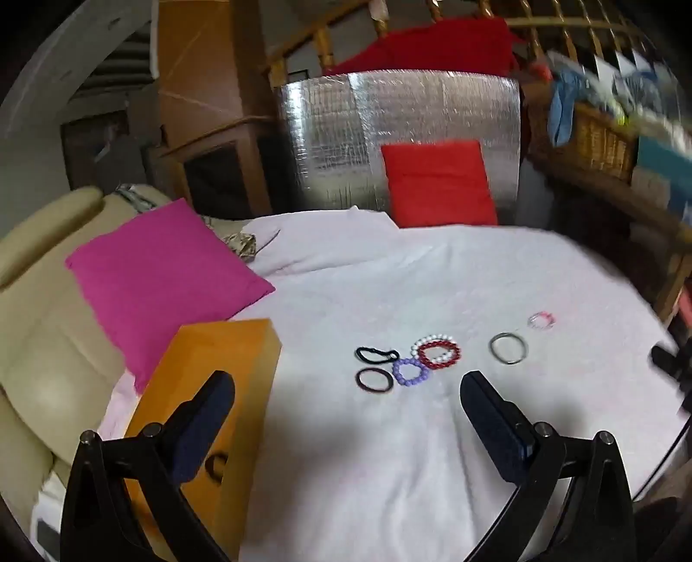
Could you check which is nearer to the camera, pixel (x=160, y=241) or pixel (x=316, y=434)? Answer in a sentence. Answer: The closer one is pixel (x=316, y=434).
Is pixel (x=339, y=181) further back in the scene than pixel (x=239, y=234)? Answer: yes
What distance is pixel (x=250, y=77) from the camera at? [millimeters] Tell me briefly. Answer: About 717 millimeters from the camera.
